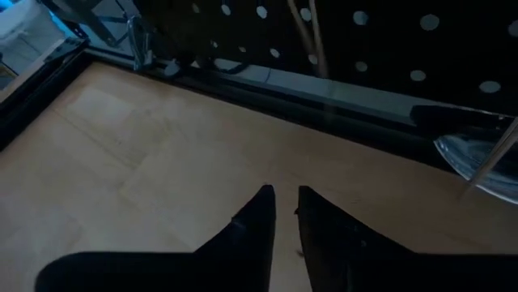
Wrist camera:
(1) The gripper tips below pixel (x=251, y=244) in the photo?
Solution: no
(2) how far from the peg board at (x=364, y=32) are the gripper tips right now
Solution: ~0.097 m
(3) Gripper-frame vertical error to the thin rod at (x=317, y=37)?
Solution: up: 0.062 m
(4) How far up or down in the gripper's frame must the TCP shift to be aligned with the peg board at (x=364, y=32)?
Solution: up: 0.064 m
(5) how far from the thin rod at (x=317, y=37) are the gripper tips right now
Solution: ~0.103 m
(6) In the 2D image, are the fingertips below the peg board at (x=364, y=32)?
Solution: yes
